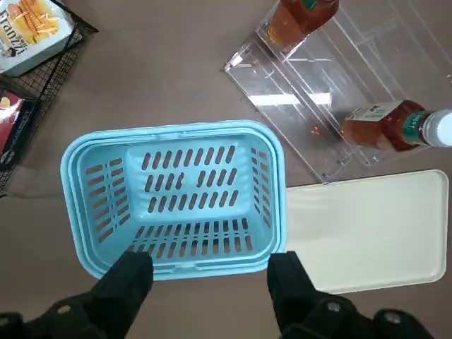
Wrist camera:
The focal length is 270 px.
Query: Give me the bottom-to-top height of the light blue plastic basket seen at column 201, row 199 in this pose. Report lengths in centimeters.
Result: 18.0
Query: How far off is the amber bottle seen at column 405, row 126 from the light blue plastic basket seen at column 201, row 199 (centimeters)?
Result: 38.8
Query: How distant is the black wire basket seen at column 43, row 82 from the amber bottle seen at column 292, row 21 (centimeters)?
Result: 48.2
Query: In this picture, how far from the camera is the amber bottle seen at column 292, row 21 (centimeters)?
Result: 33.9
